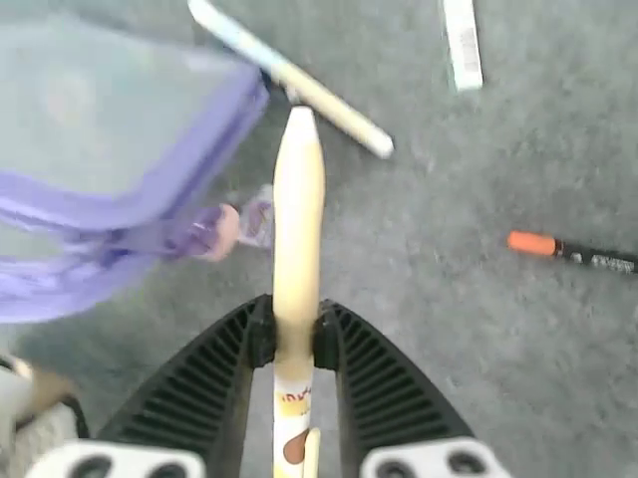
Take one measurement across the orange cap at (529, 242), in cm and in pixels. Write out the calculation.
Real size ≈ 2.9 cm
Endpoints: (509, 238), (555, 248)
Apparent size = √((555 − 509)² + (248 − 238)²) = 47 px
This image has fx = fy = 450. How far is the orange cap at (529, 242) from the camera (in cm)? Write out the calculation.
Depth = focal length × real size ÷ apparent size = 450 × 2.9 ÷ 47 = 27.8 cm
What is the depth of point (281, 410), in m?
0.13
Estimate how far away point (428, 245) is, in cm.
28.2
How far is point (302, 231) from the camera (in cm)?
10.6
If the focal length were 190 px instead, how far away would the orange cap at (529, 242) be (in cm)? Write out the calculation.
Depth = focal length × real size ÷ apparent size = 190 × 2.9 ÷ 47 = 11.7 cm
